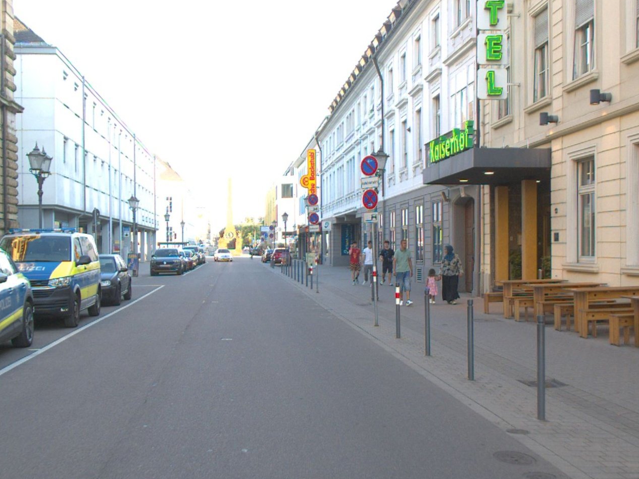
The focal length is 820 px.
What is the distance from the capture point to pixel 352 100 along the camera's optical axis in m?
53.8

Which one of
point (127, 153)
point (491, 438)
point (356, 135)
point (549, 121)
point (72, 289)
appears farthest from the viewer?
point (127, 153)

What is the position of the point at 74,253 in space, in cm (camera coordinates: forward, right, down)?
(1714, -521, 27)

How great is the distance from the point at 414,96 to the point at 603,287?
22.0 metres

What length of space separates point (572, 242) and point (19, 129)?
32.4 meters

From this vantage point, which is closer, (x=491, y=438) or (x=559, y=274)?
(x=491, y=438)

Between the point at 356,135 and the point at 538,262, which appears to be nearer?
the point at 538,262

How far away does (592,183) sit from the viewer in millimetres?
18181

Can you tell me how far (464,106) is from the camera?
28223 millimetres

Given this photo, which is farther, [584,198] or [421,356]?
[584,198]

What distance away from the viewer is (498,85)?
22.5m

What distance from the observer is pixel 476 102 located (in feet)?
88.0

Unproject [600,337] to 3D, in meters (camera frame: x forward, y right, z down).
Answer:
(13.88, 4.73, 1.58)

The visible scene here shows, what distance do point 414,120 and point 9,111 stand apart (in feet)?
57.0

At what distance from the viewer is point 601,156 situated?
17.3 m

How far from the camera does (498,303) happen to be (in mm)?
21944

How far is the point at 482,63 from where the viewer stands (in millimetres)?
22363

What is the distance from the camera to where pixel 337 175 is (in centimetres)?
6326

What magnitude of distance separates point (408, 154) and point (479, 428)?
1197 inches

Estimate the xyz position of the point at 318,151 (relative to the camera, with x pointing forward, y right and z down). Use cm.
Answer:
(7641, -8, -789)

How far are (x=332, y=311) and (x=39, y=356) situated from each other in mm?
9399

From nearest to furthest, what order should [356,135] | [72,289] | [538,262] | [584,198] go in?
[72,289] → [584,198] → [538,262] → [356,135]

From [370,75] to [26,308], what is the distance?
35.4m
